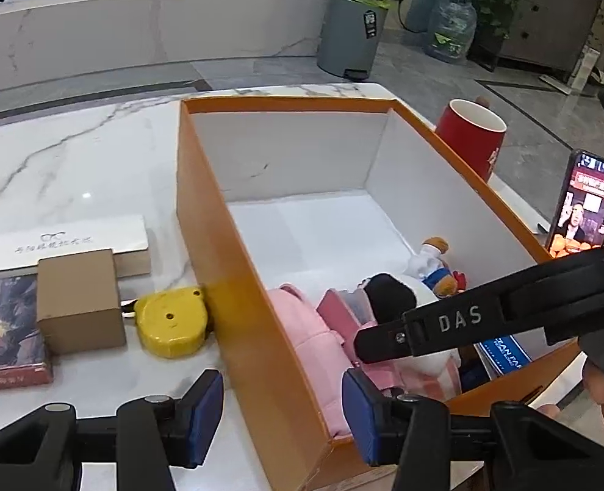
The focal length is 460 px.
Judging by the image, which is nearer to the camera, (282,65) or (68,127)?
(68,127)

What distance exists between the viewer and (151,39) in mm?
1523

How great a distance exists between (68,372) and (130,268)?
99 millimetres

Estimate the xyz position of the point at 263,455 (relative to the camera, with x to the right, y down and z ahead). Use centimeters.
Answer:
(-2.2, 12.1, 24.1)

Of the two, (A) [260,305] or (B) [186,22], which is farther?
(B) [186,22]

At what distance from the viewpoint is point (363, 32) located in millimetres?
1677

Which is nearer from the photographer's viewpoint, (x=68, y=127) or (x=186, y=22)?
(x=68, y=127)

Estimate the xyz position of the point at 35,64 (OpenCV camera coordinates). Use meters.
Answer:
(-0.943, -0.668, 1.331)

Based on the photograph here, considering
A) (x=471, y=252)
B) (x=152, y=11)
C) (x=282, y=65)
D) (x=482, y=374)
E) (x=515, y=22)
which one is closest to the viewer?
(x=482, y=374)

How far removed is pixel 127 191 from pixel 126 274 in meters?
0.11

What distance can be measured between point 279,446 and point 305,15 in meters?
1.89

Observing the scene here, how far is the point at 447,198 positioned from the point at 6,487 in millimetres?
364

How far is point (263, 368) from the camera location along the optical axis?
0.720ft

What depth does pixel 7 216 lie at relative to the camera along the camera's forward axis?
0.36 m

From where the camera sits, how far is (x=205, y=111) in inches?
13.87

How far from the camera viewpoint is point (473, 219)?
1.114 ft

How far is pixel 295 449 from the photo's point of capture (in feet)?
0.62

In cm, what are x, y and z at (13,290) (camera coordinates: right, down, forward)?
(-20.8, 3.0, 27.9)

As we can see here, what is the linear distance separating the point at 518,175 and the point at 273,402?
63.73 inches

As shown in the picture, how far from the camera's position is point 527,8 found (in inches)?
89.66

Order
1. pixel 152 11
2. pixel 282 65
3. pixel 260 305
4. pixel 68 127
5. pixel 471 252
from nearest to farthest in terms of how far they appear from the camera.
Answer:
pixel 260 305 → pixel 471 252 → pixel 68 127 → pixel 152 11 → pixel 282 65

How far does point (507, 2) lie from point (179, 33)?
76.31 inches

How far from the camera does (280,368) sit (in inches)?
7.65
